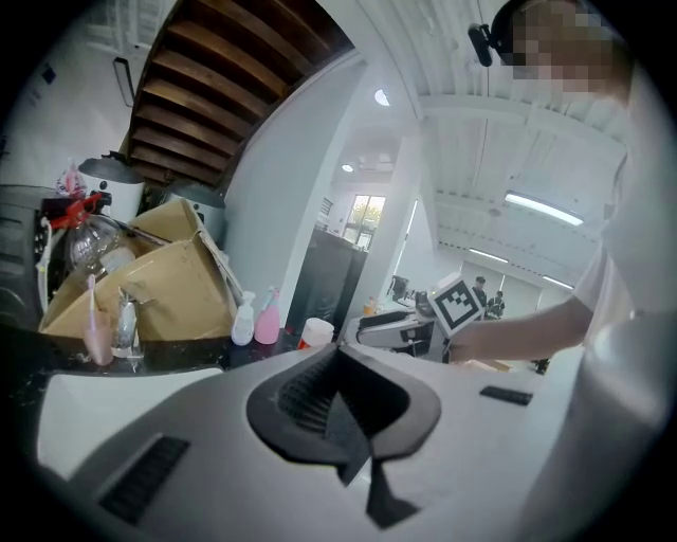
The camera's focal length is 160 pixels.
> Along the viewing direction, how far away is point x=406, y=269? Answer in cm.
453.5
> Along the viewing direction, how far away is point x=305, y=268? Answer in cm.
108.4
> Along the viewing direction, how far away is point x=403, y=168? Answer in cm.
142.4
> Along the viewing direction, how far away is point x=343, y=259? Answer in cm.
135.0
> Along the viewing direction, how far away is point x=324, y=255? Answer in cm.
113.0
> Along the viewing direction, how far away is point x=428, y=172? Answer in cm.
209.1
